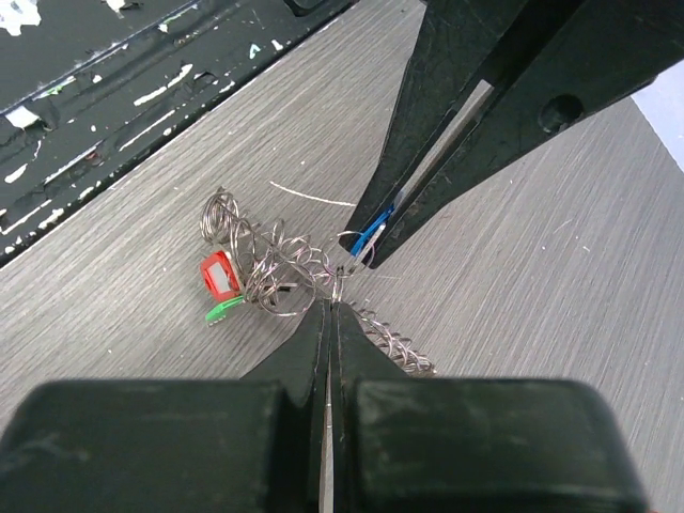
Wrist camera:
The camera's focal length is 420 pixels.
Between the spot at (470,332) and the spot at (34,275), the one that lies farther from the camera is the spot at (470,332).
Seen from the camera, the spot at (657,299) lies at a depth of 48.5 centimeters.
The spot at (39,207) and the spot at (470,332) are 32.0 centimeters apart.
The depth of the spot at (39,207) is 23.6 centimeters.
